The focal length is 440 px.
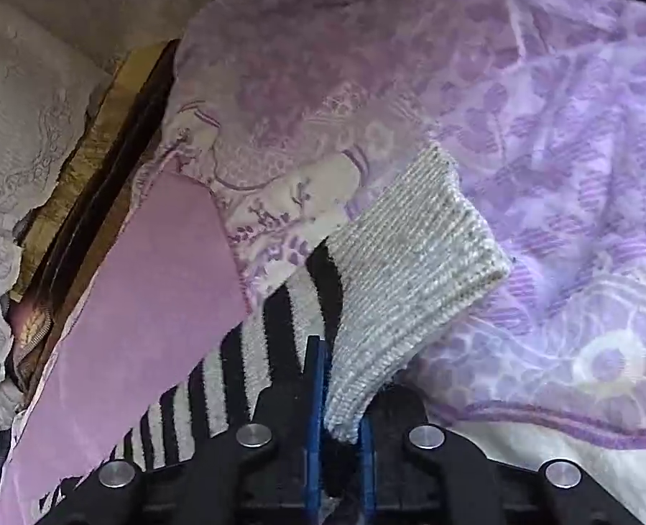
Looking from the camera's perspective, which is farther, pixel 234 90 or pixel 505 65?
pixel 234 90

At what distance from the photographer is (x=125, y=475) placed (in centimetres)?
6.6

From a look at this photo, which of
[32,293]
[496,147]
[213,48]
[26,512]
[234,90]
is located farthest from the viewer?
[32,293]

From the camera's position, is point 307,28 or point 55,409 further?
point 55,409

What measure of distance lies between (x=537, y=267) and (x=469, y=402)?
0.03 meters

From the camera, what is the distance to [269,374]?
135 millimetres

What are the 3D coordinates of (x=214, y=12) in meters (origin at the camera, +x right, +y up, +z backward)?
(-0.097, 0.216, -0.334)

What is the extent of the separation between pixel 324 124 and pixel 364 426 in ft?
0.51

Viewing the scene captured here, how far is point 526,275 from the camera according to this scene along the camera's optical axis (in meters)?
0.09

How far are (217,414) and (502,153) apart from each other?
0.12m

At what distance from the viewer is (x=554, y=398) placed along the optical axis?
0.07 m

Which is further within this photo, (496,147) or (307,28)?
(307,28)

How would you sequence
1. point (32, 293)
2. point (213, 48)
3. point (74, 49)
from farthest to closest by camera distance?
point (32, 293), point (74, 49), point (213, 48)

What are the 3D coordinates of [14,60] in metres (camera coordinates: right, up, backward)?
(-0.392, 0.244, -0.411)

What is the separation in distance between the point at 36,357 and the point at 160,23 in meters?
0.54

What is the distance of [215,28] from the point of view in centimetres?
32.6

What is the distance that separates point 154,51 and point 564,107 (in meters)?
0.51

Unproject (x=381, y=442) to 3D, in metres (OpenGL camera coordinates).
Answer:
(0.011, -0.034, -0.079)

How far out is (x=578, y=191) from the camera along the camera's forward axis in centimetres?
8.5

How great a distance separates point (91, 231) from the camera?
540mm

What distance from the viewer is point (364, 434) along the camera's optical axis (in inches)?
3.21

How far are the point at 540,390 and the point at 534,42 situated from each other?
102 millimetres

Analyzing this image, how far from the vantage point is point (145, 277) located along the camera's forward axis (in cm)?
28.3
